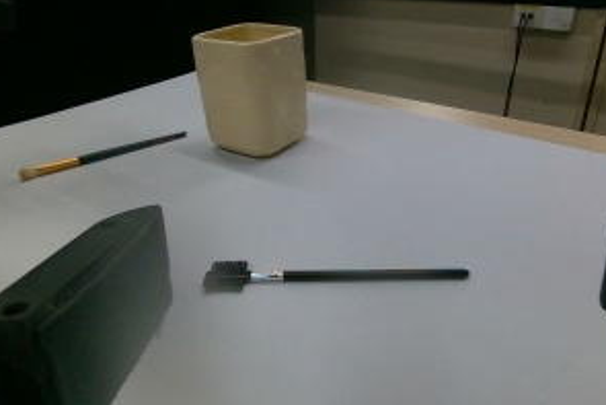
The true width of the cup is 0.098 meters.
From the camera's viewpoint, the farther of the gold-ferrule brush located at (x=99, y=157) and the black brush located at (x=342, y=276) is the gold-ferrule brush.
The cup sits 0.389 meters from the camera.
